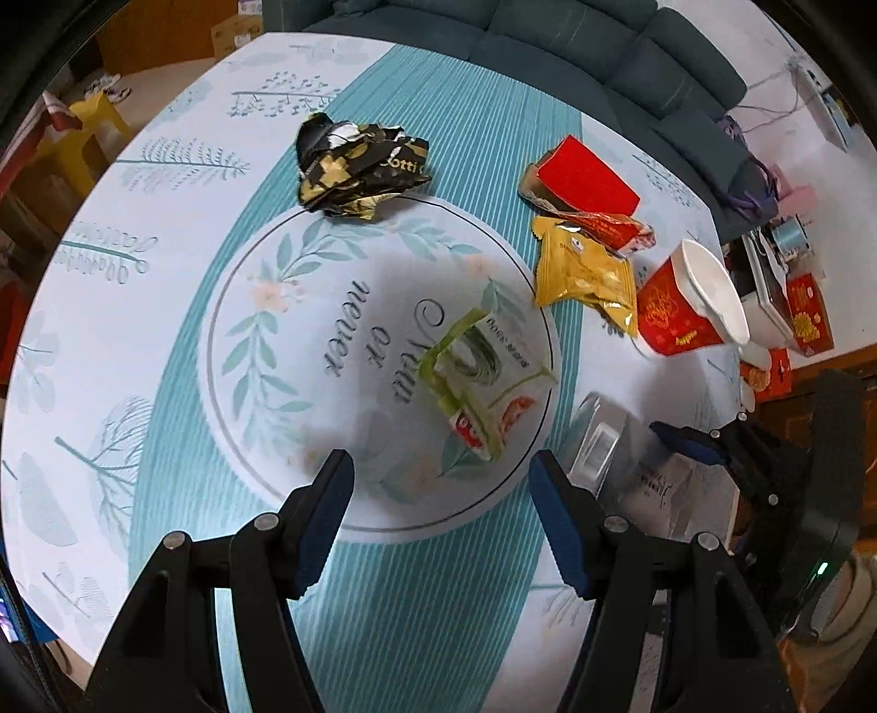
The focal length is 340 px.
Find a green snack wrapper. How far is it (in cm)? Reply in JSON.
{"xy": [482, 374], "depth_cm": 17.4}
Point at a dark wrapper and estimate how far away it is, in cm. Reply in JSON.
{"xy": [351, 167], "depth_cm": 13.2}
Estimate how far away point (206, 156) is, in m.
0.16
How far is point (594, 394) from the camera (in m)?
0.19
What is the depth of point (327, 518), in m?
0.09
